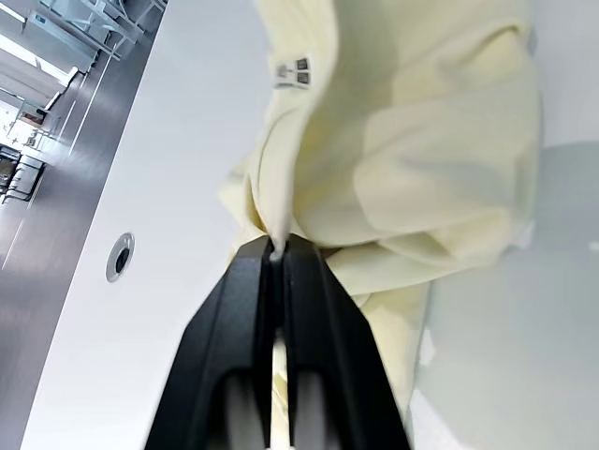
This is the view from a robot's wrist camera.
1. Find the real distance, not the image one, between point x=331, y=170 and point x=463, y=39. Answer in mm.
80mm
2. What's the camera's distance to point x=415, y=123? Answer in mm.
107mm
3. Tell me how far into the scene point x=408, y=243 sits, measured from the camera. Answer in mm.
103mm
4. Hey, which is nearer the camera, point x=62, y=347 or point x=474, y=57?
point x=474, y=57
